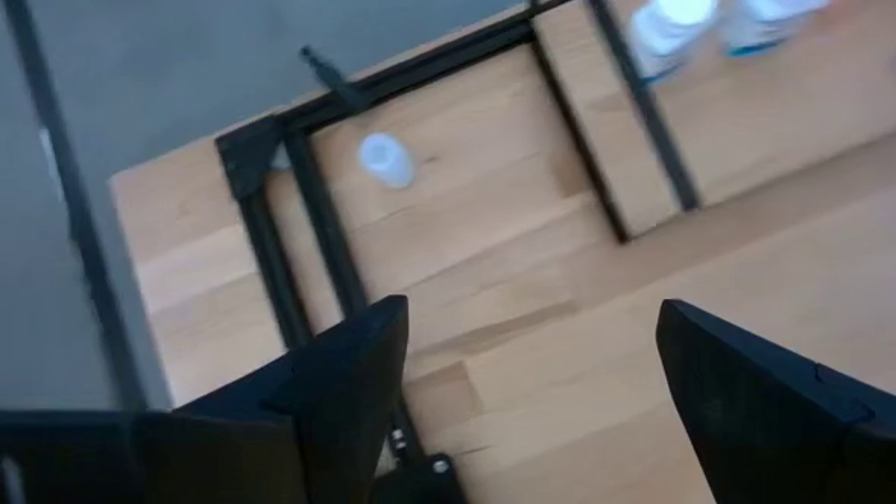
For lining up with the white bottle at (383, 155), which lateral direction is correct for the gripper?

left

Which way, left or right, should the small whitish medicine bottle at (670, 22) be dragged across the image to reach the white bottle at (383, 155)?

left

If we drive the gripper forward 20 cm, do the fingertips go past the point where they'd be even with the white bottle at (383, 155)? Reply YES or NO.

NO

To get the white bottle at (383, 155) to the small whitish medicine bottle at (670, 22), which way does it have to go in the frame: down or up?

up

